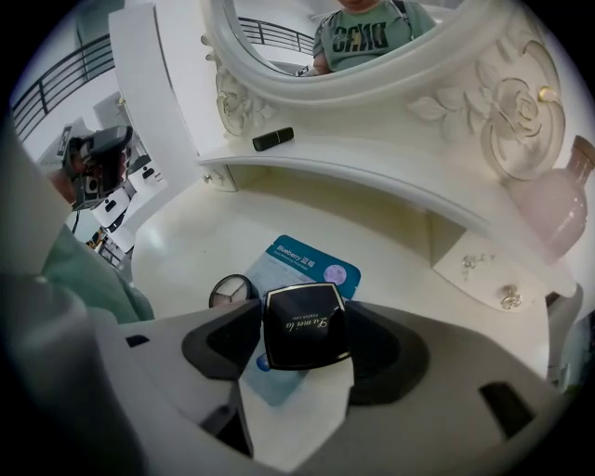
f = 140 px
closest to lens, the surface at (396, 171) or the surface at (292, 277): the surface at (396, 171)
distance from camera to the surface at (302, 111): 194 mm
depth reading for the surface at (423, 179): 90 mm
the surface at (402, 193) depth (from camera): 91 mm
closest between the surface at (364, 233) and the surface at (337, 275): the surface at (337, 275)
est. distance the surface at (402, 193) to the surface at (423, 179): 29 mm
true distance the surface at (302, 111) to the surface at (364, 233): 227 mm
